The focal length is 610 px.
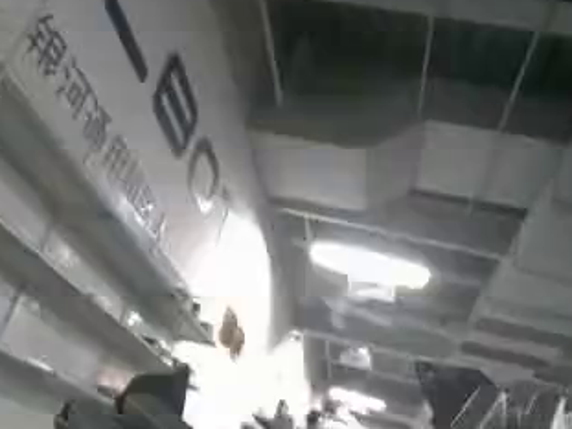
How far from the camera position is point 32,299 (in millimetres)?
2665

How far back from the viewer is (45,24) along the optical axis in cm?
233.4

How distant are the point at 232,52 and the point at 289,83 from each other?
85.8cm

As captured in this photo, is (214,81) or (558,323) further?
(558,323)

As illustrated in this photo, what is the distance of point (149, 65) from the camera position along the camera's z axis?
321.4cm

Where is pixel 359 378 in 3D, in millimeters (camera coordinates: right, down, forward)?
(1083, 2420, 8939)

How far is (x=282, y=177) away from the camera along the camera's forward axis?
5743mm

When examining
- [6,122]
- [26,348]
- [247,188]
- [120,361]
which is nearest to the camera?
[6,122]

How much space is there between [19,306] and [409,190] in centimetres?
436.7

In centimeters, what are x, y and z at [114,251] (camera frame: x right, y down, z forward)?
(-82.8, 17.9, 293.4)

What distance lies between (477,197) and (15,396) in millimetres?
4302

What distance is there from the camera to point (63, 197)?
7.863 ft

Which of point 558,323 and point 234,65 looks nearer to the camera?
point 234,65

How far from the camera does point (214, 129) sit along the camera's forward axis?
171.87 inches

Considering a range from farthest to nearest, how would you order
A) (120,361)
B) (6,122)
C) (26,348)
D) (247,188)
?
1. (247,188)
2. (120,361)
3. (26,348)
4. (6,122)

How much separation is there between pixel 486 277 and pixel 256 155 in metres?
3.02

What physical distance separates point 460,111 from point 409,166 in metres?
0.81

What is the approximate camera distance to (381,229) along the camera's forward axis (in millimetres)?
6231

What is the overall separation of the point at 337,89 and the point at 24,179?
3.32m

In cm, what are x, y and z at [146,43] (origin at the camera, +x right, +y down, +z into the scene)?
(-71.1, -86.4, 311.2)

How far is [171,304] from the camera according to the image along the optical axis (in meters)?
3.70

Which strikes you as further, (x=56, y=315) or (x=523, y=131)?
(x=523, y=131)

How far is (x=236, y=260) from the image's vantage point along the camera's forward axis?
579.7 cm
